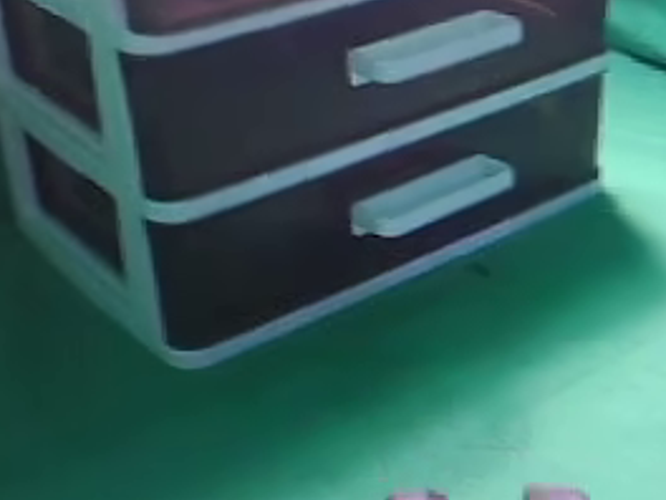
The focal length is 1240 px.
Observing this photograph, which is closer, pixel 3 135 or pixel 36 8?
pixel 36 8

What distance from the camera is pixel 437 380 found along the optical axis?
26.57 inches

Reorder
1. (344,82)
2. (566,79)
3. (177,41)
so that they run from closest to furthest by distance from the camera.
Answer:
(177,41) → (344,82) → (566,79)

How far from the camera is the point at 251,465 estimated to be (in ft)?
2.05

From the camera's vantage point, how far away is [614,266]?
76.2 centimetres

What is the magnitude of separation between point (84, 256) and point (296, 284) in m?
0.14

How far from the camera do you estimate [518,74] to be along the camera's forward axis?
29.84 inches

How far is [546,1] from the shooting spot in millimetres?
748

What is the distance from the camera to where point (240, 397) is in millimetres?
676

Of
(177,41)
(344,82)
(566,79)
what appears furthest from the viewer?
(566,79)

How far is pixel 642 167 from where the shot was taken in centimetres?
87.7

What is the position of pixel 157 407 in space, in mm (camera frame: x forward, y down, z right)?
(675, 84, -92)

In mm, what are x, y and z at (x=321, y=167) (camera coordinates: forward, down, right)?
(698, -46, -6)

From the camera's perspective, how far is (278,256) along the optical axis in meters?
0.71

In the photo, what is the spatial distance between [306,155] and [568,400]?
0.20m

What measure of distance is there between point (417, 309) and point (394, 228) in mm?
56

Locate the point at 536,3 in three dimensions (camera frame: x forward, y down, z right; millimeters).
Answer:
(743, -149, 123)

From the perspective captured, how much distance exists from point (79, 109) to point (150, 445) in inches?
7.64

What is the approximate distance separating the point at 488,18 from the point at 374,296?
179mm

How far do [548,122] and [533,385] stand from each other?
20.3cm

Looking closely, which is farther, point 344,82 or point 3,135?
point 3,135

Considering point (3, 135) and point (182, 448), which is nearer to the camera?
point (182, 448)

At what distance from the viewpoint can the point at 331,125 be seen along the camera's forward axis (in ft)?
2.27
